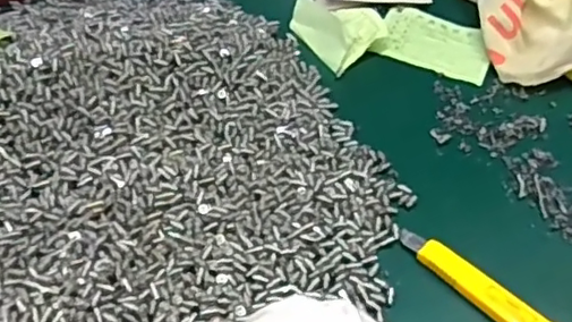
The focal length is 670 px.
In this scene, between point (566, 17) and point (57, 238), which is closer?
point (57, 238)

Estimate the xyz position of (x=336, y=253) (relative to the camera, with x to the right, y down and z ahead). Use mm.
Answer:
(31, 55, 403)

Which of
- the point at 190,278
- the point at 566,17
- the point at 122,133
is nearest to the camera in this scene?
the point at 190,278

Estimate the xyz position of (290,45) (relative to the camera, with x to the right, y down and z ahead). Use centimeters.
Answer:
(0.4, -9.0, 52.7)

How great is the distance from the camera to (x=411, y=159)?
1.490 feet

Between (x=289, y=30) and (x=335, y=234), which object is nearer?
(x=335, y=234)

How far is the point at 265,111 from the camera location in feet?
1.539

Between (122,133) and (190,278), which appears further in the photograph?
(122,133)

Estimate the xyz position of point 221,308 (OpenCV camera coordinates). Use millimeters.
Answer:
(-35, 82, 376)

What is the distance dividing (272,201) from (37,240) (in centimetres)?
13.9

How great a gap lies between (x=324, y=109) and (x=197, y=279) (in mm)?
160

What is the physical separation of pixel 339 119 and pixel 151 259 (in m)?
0.166

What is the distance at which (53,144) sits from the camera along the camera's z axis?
44.3 cm

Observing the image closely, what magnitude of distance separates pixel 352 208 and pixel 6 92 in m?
0.237

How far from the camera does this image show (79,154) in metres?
0.436

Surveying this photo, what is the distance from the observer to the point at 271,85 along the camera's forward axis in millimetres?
484

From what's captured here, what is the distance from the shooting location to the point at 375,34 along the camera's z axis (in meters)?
0.512

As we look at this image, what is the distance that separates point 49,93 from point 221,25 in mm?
142

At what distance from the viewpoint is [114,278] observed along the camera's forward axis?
1.245 feet

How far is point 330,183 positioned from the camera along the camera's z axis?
1.426 feet

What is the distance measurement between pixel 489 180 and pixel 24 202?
29.7cm

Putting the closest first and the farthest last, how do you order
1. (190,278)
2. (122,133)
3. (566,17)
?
(190,278) < (122,133) < (566,17)

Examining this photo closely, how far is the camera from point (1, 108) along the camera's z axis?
1.456 ft
